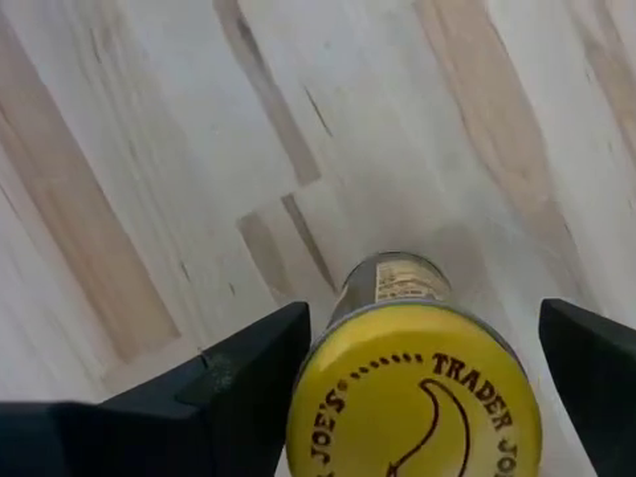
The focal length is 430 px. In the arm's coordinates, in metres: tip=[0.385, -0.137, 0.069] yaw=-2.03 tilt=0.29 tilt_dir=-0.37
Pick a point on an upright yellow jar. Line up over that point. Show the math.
Upright yellow jar: at (412, 399)
Going straight down, the gripper lands at: (422, 316)
Offset right in the image ≈ -0.004 m
Offset up in the image ≈ -0.006 m
Image right, in the arm's axes = (cos(yaw), sin(yaw)) = (cos(-2.03), sin(-2.03)) = (-0.443, -0.896)
Image up, in the arm's axes = (-sin(yaw), cos(yaw)) = (0.896, -0.443)
Move = offset right · image right + offset up · image up = -0.004 · (-0.443, -0.896) + (-0.006) · (0.896, -0.443) = (-0.004, 0.006) m
New position = tip + move = (0.385, -0.137) + (-0.004, 0.006) = (0.381, -0.131) m
Distance to move = √((-0.004)² + 0.006²) = 0.007 m
Lined up before moving (within 0.02 m)? 0.007 < 0.02, so yes
